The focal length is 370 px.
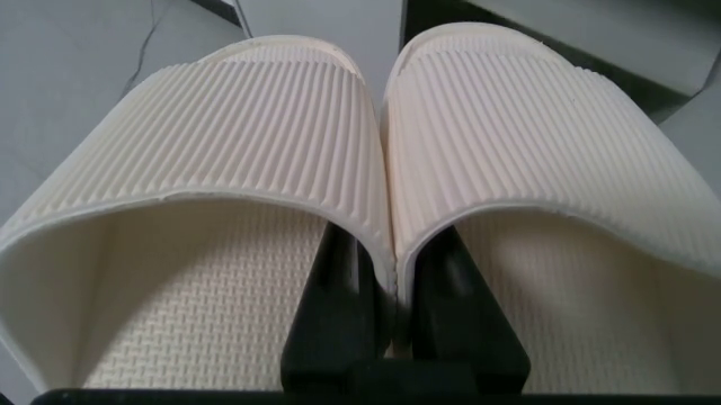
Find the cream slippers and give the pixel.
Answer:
(372,146)

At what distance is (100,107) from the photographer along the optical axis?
110.7cm

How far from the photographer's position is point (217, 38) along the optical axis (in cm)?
96.4

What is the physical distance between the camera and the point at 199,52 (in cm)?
108.1

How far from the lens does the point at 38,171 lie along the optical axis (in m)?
1.055
